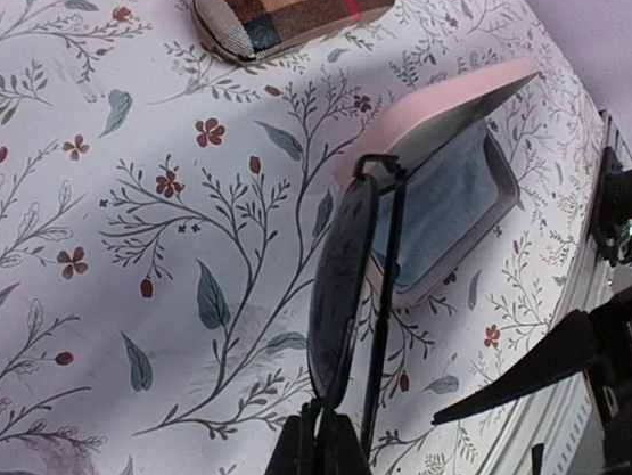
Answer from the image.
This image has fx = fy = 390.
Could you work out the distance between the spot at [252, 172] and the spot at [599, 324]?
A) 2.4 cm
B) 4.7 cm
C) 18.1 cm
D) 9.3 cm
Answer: C
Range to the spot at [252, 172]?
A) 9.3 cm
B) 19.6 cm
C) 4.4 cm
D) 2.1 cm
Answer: B
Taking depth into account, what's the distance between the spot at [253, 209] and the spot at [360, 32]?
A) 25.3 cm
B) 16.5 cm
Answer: B
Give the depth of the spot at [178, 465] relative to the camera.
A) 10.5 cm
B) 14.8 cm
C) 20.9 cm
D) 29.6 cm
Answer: B
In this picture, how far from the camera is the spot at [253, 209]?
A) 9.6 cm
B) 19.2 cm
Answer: B
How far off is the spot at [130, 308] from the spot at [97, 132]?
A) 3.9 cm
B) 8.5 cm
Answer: B
